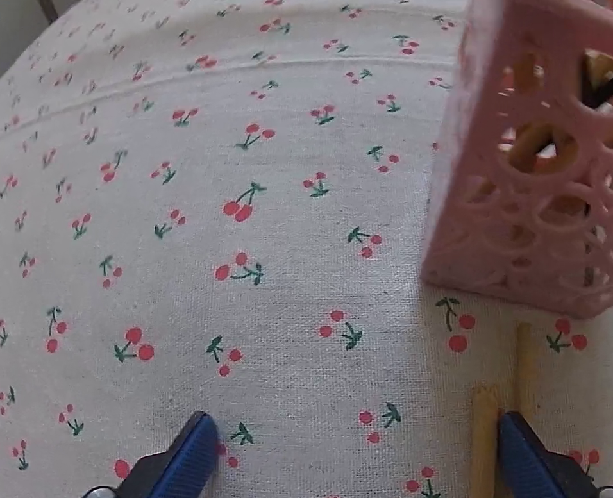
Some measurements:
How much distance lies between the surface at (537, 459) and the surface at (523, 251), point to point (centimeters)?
~5.5 centimeters
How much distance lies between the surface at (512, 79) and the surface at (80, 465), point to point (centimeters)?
~16.4 centimeters
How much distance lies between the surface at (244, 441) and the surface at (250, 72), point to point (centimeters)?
~17.2 centimeters
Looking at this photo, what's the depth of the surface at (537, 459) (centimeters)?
About 7.4 centimeters.
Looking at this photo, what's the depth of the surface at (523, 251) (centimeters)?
It's 9.5 centimeters away.
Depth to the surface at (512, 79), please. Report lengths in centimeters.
It's about 5.4 centimeters away.
